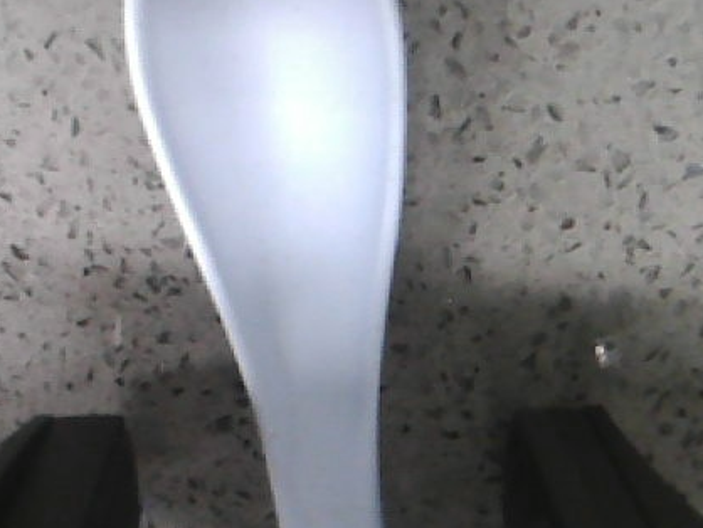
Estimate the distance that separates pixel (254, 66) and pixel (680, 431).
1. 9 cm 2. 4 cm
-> 1
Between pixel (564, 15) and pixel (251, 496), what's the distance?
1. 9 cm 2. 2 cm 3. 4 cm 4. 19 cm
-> 1
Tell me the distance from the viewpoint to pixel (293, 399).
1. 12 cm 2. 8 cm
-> 1
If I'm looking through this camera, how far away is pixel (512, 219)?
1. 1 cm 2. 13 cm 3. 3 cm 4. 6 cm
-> 2
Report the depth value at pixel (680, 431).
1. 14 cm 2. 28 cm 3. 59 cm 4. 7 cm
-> 1
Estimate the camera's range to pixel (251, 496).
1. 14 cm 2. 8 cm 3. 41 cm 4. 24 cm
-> 1
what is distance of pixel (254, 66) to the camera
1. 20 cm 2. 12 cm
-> 2
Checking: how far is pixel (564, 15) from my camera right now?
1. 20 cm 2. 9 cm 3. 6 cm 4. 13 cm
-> 4
